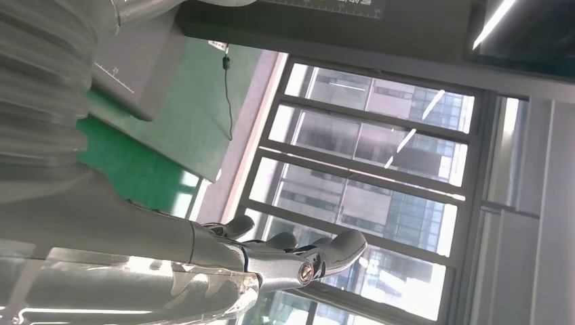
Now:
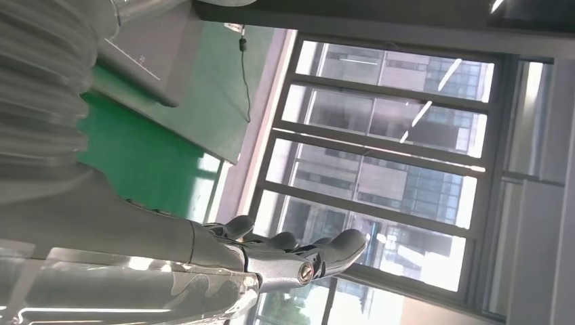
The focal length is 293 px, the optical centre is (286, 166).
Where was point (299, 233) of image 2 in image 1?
hidden
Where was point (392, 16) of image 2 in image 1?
[373, 45]
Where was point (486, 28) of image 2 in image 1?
[462, 63]
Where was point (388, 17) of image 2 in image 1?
[369, 46]
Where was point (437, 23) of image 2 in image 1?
[416, 55]
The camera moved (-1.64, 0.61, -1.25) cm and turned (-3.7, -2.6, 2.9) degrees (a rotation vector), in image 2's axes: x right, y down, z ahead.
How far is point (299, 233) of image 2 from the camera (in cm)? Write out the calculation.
Match in image 1: hidden, so can't triangulate
Depth by eye ≈ 296.0 cm
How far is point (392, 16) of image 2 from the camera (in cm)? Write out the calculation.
Match in image 1: (373, 45)
Lens distortion: small
Without the rotation = (373, 45) rotated by (3.7, 2.6, -2.9) degrees = (384, 15)
Shift in x = 384 - 392 = -8 px, too small to triangulate
Depth by eye ≈ 37.1 cm
